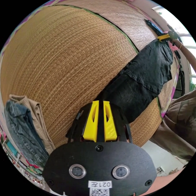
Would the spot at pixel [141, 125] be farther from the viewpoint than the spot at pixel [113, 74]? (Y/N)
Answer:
Y
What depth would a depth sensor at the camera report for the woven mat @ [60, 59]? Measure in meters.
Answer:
0.158 m
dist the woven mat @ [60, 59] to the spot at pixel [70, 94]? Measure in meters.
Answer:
0.121 m
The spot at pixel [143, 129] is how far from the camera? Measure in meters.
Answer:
0.280 m
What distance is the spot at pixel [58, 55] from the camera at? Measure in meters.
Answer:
0.154 m
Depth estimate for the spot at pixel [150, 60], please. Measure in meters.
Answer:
0.214 m
